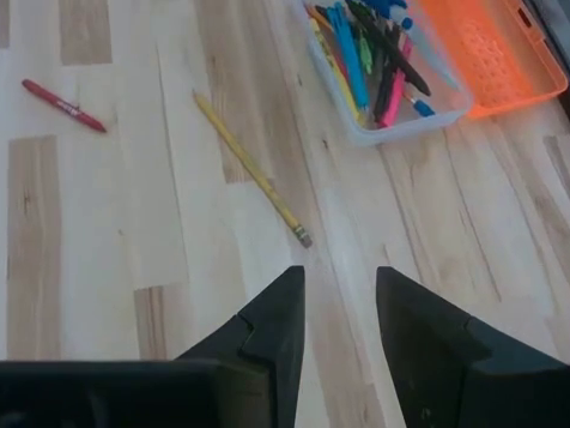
1. Which sits closer to the frame's left border: the pink pen @ (389,116) or the yellow pencil @ (202,103)?
the yellow pencil
2. Seen from the camera, does reaching the red crayon @ (54,100) from its right put the hand between the pink pen @ (389,116) and the red crayon @ (54,100)?
yes
3. Camera's-eye view: which sideways move, right or left, would risk hitting the red crayon @ (54,100)?
left
